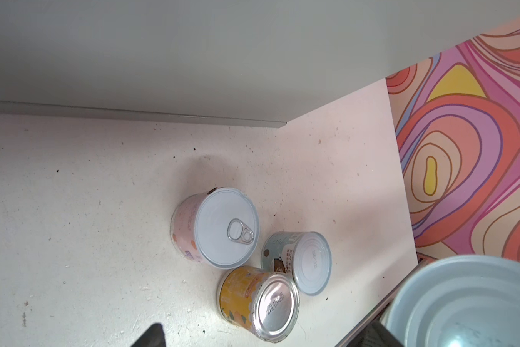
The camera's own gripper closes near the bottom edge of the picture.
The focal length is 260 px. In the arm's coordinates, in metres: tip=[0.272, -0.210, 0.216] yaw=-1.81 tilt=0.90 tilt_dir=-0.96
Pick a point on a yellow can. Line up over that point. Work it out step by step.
Yellow can: pixel (258, 304)
Where the gripper would land: (127, 277)
Offset right in the picture ≈ 0.105 m
Offset up in the picture ≈ -0.027 m
Picture right, in the arm's axes = (cos(yaw), sin(yaw)) = (cos(-1.81), sin(-1.81)) = (-0.237, -0.972)
Picture up, in the arm's axes = (-sin(yaw), cos(yaw)) = (0.972, -0.237)
Move = offset right * picture right + offset up * picture up = 0.105 * (-0.237, -0.972) + (-0.027) * (0.972, -0.237) = (-0.051, -0.096) m
New position = tip + move = (0.272, -0.210) + (-0.051, -0.096) = (0.221, -0.306) m
Length of the move = sqrt((-0.051)^2 + (-0.096)^2) = 0.109 m
Lined up already (within 0.02 m)? 0.109 >= 0.02, so no
